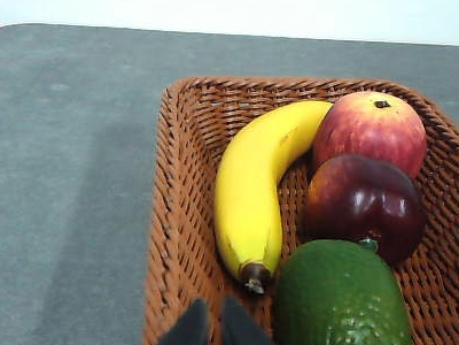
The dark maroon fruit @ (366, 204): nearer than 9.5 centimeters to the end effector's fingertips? No.
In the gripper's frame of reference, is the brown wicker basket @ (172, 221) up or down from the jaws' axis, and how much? Down 2.8 centimeters.
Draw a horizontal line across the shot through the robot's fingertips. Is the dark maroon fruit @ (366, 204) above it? Yes.
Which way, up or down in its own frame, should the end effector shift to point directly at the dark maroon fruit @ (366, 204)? Down.
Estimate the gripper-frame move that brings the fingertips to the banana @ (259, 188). Right 2.4 centimeters / down 3.2 centimeters / forward 16.9 centimeters.
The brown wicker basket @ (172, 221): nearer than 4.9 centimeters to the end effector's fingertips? No.
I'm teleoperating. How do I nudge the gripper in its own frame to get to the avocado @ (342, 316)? Right 4.8 centimeters / down 4.5 centimeters / forward 6.4 centimeters.
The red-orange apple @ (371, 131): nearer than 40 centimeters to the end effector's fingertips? Yes.
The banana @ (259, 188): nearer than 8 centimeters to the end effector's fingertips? No.
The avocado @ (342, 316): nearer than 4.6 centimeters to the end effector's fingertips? No.
